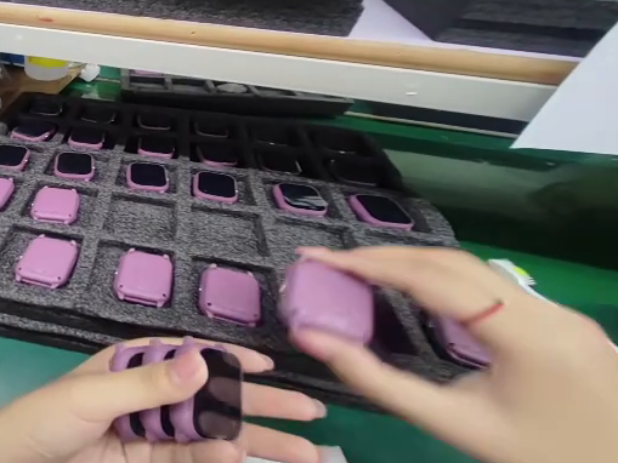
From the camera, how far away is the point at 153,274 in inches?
10.83

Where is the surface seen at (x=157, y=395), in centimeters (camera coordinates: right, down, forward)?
(-5.5, 8.9, 17.2)

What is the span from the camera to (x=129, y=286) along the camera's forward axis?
25.9 cm

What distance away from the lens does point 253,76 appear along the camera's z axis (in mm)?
297

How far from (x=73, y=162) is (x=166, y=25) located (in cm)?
18.3

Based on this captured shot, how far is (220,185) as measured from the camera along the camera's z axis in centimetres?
38.4

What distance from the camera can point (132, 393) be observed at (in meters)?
0.171

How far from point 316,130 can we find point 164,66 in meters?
0.283

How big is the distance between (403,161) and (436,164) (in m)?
0.049

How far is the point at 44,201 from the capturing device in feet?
0.910

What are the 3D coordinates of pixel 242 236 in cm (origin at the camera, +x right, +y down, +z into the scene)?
(-4.6, 0.9, 36.0)

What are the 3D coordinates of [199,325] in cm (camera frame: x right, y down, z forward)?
(-5.8, 7.7, 25.9)

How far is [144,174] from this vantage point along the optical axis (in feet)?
1.163

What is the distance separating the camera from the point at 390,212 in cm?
44.4

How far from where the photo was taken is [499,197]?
1079 millimetres
